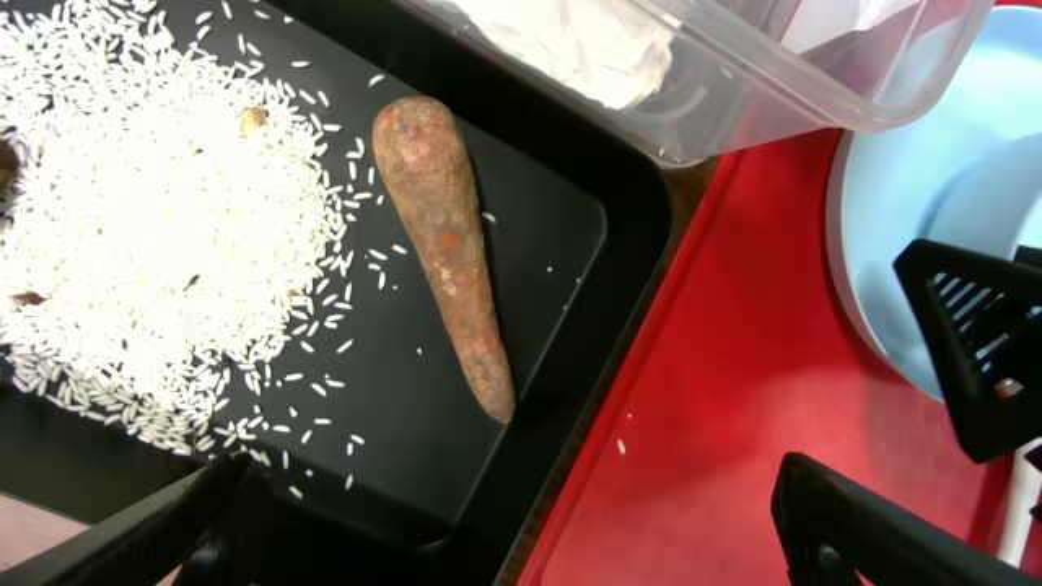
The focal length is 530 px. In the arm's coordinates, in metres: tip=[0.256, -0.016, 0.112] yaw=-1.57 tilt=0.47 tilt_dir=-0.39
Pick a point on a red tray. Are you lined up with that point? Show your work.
Red tray: at (754, 381)
Where the gripper would land: (464, 376)
Gap right in the image ≈ 0.134 m
Gap up in the image ≈ -0.008 m
Image right, in the arm's axes = (cos(yaw), sin(yaw)) = (cos(-1.57), sin(-1.57)) = (0.001, -1.000)
Image up, in the arm's axes = (-sin(yaw), cos(yaw)) = (1.000, 0.001)
Move = gap right · image right + gap up · image up = 0.134 · (0.001, -1.000) + (-0.008) · (1.000, 0.001) = (-0.008, -0.134) m
Target = tip + move = (0.256, -0.016) + (-0.008, -0.134) = (0.248, -0.150) m
Length of the move = √((-0.008)² + (-0.134)²) = 0.134 m
Lined up (within 0.02 m)? 0.134 ≥ 0.02, so no
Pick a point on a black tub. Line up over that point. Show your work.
Black tub: at (450, 471)
Where the gripper would land: (464, 376)
Gap right in the image ≈ -0.004 m
Gap up in the image ≈ -0.041 m
Image right, in the arm's axes = (cos(yaw), sin(yaw)) = (cos(-1.57), sin(-1.57)) = (0.001, -1.000)
Image up, in the arm's axes = (-sin(yaw), cos(yaw)) = (1.000, 0.001)
Move = gap right · image right + gap up · image up = -0.004 · (0.001, -1.000) + (-0.041) · (1.000, 0.001) = (-0.041, 0.004) m
Target = tip + move = (0.256, -0.016) + (-0.041, 0.004) = (0.215, -0.012) m
Length of the move = √((-0.041)² + 0.004²) = 0.041 m
Lined up before moving (within 0.02 m)? 0.041 ≥ 0.02, so no
